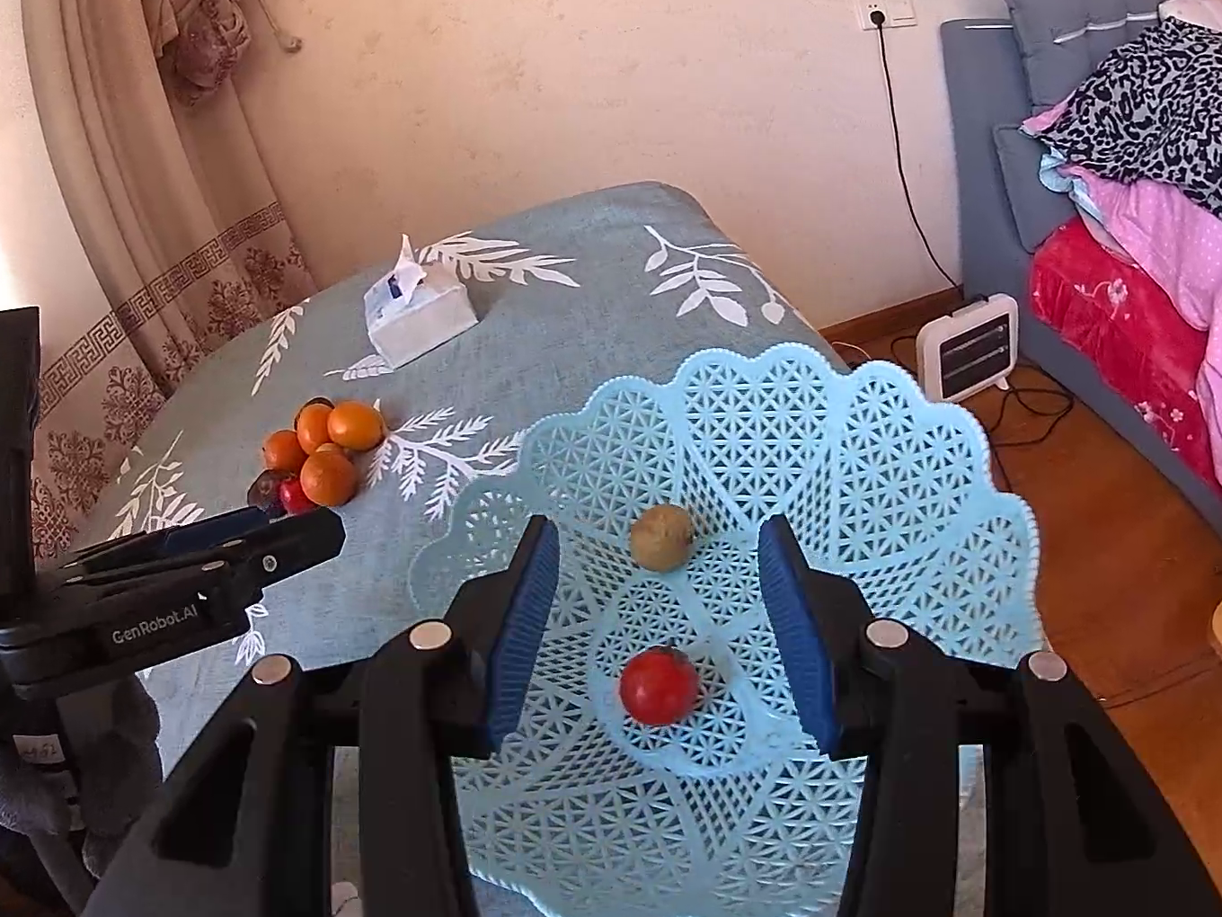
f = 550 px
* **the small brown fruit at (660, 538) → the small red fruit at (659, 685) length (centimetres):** 7
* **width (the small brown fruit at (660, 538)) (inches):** 1
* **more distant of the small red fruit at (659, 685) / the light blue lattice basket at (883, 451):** light blue lattice basket
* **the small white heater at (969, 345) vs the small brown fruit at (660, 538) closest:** small brown fruit
